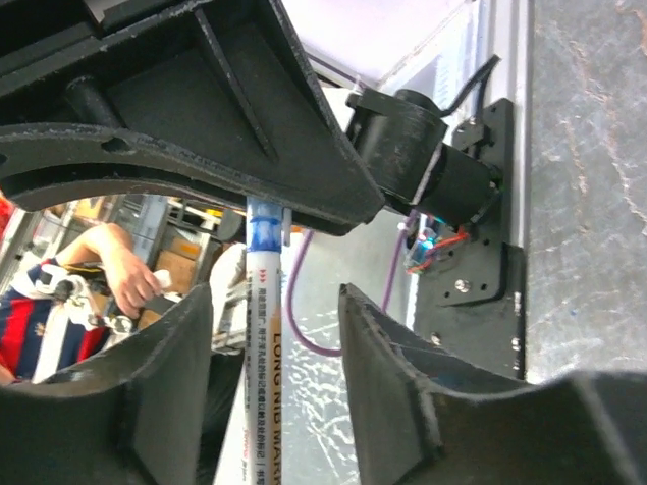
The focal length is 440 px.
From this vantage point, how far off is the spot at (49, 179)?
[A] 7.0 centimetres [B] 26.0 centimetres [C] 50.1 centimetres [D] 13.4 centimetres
D
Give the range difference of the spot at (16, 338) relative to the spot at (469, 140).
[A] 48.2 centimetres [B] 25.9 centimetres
A
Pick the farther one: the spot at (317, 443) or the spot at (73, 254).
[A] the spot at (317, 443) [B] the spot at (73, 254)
B
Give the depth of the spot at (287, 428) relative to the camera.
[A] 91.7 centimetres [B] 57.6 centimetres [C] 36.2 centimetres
B
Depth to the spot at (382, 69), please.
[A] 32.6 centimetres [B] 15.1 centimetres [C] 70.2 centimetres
C
